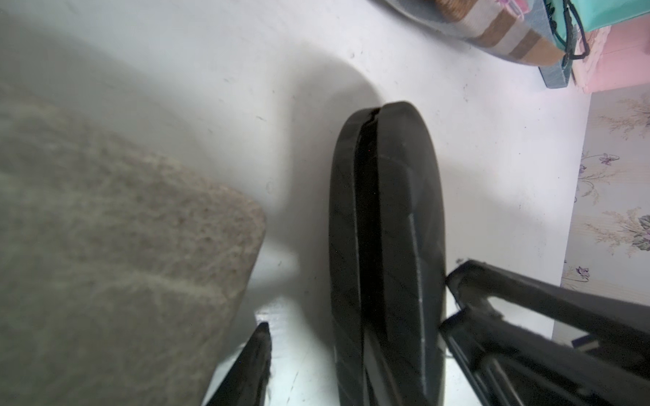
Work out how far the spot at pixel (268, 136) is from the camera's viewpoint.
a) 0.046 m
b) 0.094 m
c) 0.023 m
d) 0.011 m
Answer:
b)
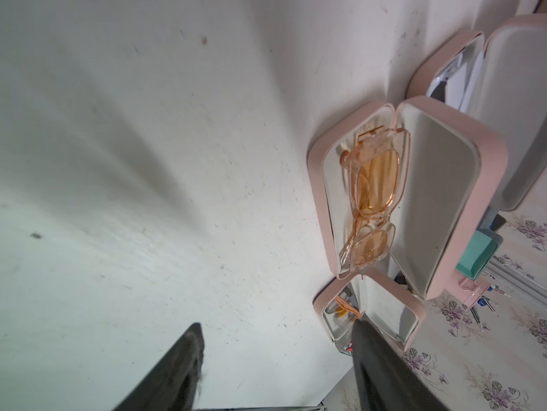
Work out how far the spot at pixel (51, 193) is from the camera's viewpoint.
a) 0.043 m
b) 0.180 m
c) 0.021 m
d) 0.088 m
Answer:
d)
